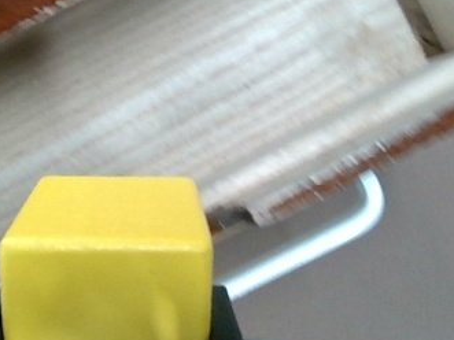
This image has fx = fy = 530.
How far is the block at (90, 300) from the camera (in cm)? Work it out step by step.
Physical span ≈ 4.9 cm
Opposite edges: (2, 300), (210, 300)
Span in the image = 210 − 2 = 208 px
Depth = focal length × physical span ÷ span in the image = 530 × 4.9 ÷ 208 = 12.5 cm
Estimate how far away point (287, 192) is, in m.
0.212
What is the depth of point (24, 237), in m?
0.123
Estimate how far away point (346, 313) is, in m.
0.399
